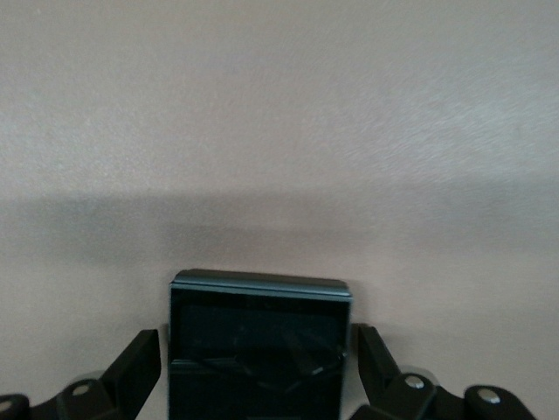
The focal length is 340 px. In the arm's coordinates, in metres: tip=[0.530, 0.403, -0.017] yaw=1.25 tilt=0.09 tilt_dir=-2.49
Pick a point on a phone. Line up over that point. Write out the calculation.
Phone: at (258, 346)
Where the gripper would land: (259, 334)
Offset right in the picture ≈ 0.004 m
Offset up in the picture ≈ 0.009 m, ignoring height (the point only appears below the landing spot because of the viewpoint)
Picture right, in the arm's axes = (cos(yaw), sin(yaw)) = (cos(1.25), sin(1.25)) = (0.315, 0.949)
Picture up, in the arm's axes = (-sin(yaw), cos(yaw)) = (-0.949, 0.315)
Move = offset right * picture right + offset up * picture up = 0.004 * (0.315, 0.949) + 0.009 * (-0.949, 0.315) = (-0.007, 0.007) m
Target = tip + move = (0.530, 0.403) + (-0.007, 0.007) = (0.523, 0.410) m
Length of the move = sqrt((-0.007)^2 + 0.007^2) = 0.010 m
Lined up before moving (within 0.02 m)? 0.010 < 0.02, so yes
